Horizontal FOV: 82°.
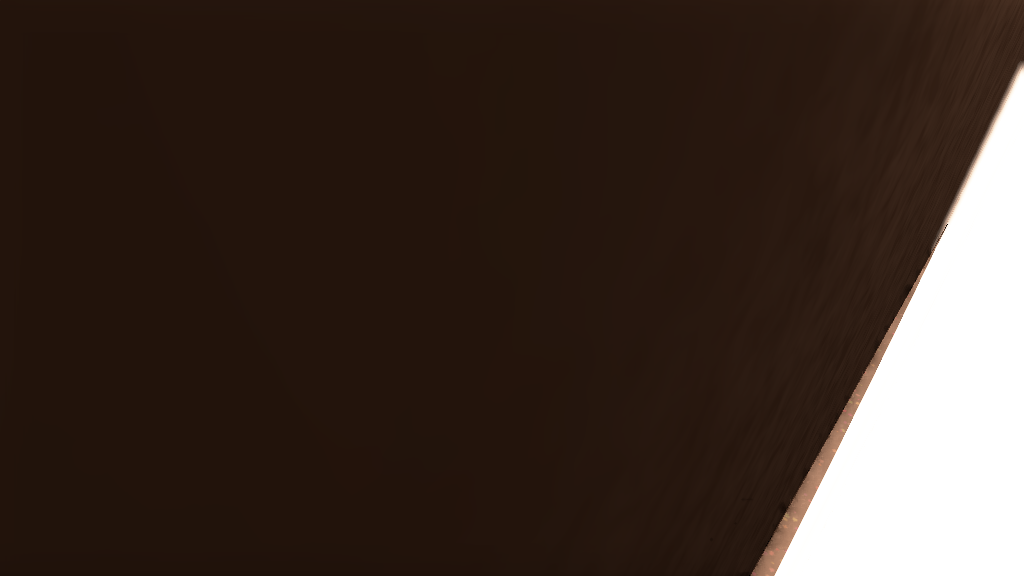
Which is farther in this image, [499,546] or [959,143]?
[959,143]

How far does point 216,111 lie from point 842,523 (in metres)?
1.37

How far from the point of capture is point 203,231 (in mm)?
73

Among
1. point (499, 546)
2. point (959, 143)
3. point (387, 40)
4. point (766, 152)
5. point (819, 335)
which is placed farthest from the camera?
point (959, 143)

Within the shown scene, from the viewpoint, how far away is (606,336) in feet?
0.59

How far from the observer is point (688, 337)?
0.796 ft

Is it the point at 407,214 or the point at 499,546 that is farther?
the point at 499,546

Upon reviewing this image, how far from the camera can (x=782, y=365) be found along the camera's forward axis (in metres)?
0.46

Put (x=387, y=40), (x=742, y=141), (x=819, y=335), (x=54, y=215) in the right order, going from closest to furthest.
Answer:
1. (x=54, y=215)
2. (x=387, y=40)
3. (x=742, y=141)
4. (x=819, y=335)

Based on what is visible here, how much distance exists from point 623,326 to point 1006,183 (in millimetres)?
2735

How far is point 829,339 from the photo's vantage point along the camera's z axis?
0.63 metres

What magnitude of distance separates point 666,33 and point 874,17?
0.20 meters

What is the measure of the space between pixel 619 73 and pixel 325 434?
95 mm

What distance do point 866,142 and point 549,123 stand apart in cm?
34.2

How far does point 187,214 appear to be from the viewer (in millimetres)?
71

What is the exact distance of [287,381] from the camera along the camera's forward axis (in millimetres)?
92

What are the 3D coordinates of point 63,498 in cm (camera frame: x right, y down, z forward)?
(-5.4, 2.5, 7.2)

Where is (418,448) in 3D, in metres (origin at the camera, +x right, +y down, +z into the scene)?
(-0.020, 0.034, 0.125)

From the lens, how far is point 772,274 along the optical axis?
31.5cm

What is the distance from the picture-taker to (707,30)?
15.4cm

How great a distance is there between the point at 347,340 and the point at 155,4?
5.4 centimetres

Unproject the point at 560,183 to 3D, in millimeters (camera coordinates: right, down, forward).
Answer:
(10, -23, 129)

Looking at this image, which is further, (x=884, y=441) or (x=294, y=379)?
(x=884, y=441)
